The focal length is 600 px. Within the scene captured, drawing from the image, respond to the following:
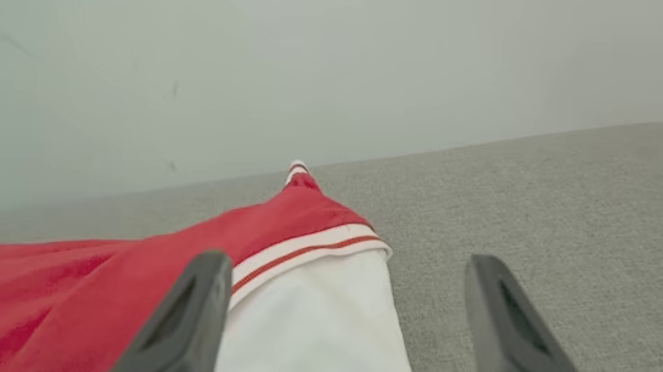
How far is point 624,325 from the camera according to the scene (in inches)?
10.13

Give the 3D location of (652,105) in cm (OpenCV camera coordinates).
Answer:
(38.7, -9.8, 70.5)

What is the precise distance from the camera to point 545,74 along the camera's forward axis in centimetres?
67.4

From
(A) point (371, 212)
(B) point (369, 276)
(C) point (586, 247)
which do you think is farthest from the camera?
(A) point (371, 212)

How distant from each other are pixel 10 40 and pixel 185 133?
0.197m

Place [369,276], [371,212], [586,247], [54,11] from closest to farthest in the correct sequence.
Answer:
[369,276] < [586,247] < [371,212] < [54,11]

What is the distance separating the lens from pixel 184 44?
62.8cm

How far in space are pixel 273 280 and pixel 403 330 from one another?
0.219ft

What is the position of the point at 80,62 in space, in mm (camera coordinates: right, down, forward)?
(-263, -129, 630)

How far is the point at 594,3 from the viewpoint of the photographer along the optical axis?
2.087 ft

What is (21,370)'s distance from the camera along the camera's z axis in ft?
0.729

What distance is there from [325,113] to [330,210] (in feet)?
1.405

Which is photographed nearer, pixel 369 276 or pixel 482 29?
pixel 369 276

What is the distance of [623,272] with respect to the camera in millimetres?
288

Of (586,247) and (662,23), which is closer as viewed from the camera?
(586,247)

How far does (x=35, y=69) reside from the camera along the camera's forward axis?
631 mm

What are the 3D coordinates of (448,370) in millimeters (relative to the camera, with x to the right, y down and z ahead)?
(48, 76, 244)

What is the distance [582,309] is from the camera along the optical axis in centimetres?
26.9

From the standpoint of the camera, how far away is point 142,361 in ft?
0.275

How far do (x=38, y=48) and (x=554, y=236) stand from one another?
1.788 feet

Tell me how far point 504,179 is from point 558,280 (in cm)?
11.1

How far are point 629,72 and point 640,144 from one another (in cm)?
30.5
